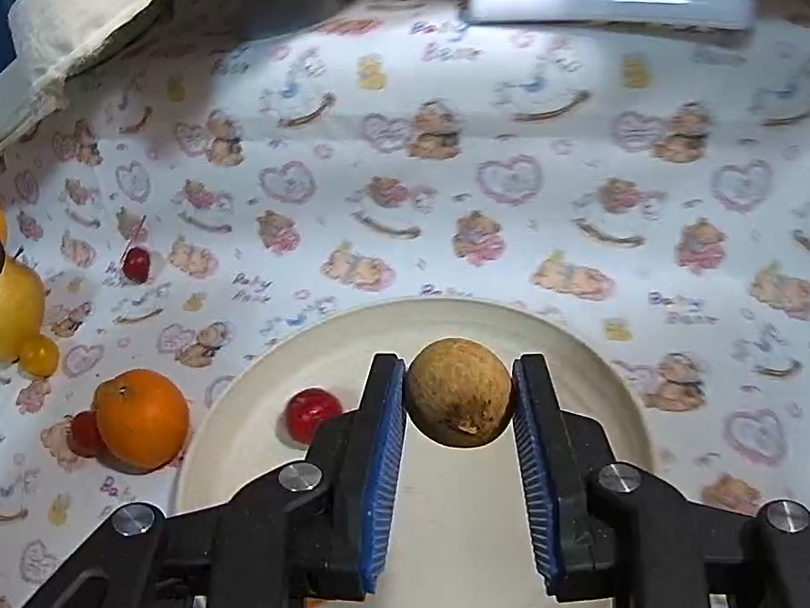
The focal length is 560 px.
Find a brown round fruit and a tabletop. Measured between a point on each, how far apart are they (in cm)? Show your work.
Brown round fruit: at (458, 389), depth ≈ 11.0 cm
Tabletop: at (776, 249), depth ≈ 28.8 cm
Gap across the image ≈ 18.6 cm
Depth gap = 28.8 − 11.0 = 17.8 cm
Total distance = √(gap across the image² + depth gap²) = √(18.6² + 17.8²) = 25.7 cm
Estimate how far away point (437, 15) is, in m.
0.284
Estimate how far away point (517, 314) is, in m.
0.264
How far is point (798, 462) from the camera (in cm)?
20.7
